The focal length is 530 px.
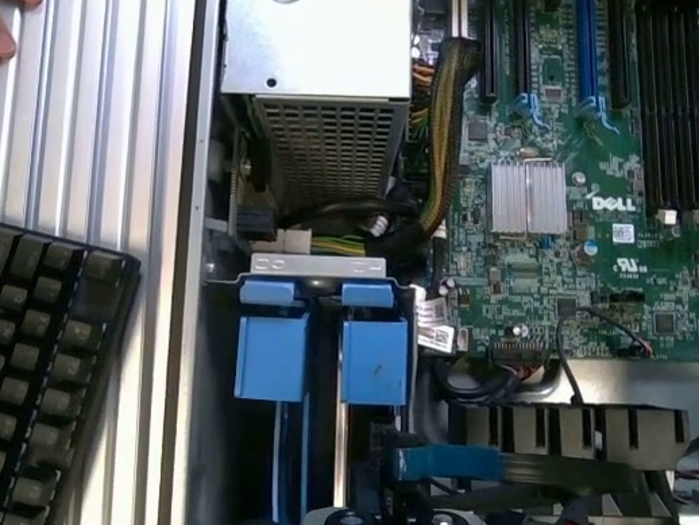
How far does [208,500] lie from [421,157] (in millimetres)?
219

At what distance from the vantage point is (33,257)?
296mm

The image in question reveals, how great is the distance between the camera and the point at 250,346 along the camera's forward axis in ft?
0.552

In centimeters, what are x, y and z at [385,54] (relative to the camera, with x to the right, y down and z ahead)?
(1.2, -6.8, 17.5)

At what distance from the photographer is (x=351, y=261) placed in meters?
0.173

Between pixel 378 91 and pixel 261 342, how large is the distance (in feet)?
0.292

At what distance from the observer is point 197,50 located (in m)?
0.170

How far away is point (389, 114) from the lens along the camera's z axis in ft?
0.599

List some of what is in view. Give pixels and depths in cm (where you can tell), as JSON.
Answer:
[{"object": "black keyboard", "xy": [8, 389], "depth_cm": 28.1}, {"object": "flat blue wire plug", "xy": [445, 460]}, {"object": "green motherboard", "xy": [613, 147], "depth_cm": 32.4}, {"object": "slatted table", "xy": [89, 107], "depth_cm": 34.9}]

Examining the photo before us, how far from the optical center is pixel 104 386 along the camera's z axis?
31.1 centimetres

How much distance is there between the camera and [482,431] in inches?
8.90

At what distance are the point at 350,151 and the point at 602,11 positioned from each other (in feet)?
0.748

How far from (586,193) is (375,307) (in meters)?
0.206

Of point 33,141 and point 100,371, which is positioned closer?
point 100,371

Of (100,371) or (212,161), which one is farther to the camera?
(100,371)

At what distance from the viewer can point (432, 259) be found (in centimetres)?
26.2

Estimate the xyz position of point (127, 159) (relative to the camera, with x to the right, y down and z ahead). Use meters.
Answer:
(-0.144, -0.067, 0.344)

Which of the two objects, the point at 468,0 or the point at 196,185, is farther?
the point at 468,0
